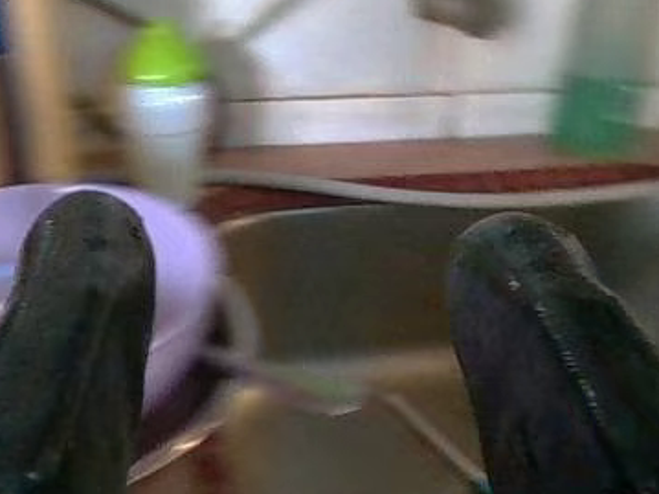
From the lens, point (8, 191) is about 310 mm away.
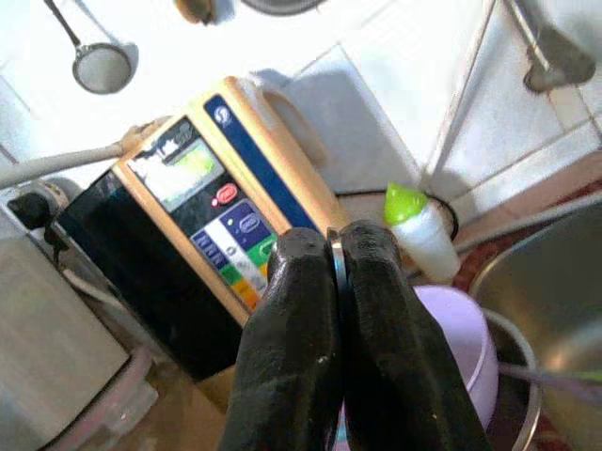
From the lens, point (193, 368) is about 387 mm away.
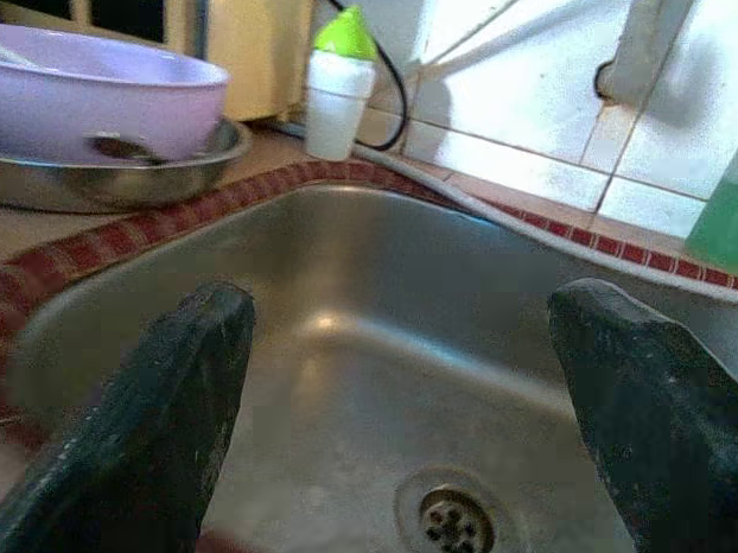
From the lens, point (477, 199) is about 386 mm away.
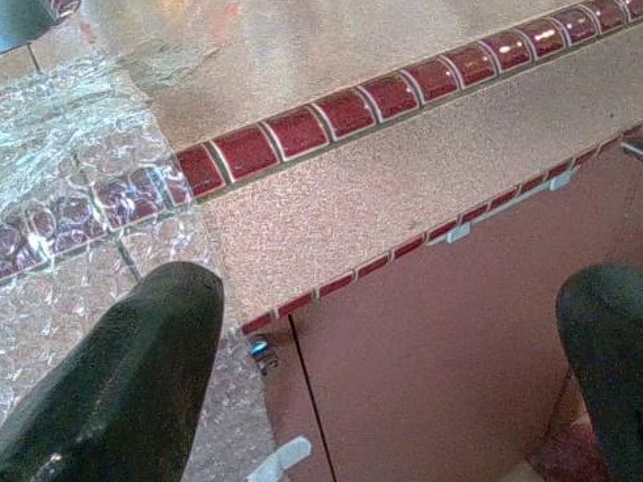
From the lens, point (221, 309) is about 104 mm away.
